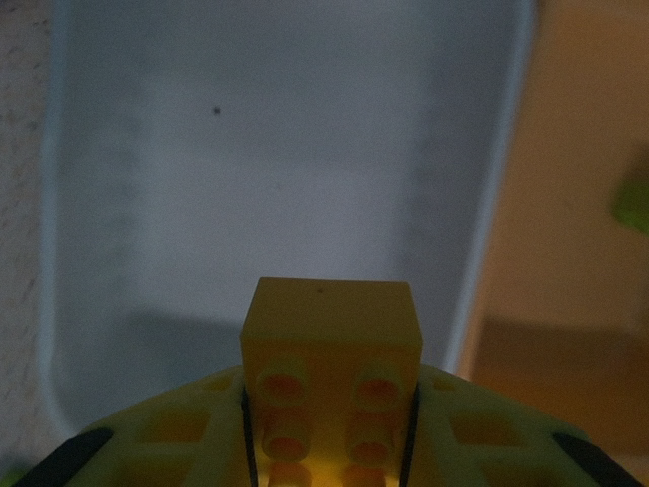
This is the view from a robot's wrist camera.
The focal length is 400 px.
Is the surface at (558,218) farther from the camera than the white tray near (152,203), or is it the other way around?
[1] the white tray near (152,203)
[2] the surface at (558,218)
2
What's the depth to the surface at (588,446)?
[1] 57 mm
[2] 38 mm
1
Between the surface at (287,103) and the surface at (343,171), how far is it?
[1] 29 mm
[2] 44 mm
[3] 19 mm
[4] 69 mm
2
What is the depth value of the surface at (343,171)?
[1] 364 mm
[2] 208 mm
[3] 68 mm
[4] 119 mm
2
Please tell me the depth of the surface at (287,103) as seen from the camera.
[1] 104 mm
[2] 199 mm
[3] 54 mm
2
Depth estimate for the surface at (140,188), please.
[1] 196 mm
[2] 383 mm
1
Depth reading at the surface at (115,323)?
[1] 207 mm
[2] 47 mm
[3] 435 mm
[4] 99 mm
1
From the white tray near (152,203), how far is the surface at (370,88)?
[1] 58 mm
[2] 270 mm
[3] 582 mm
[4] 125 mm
4
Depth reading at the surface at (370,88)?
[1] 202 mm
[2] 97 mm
1
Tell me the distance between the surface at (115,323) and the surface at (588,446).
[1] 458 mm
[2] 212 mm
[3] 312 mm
2
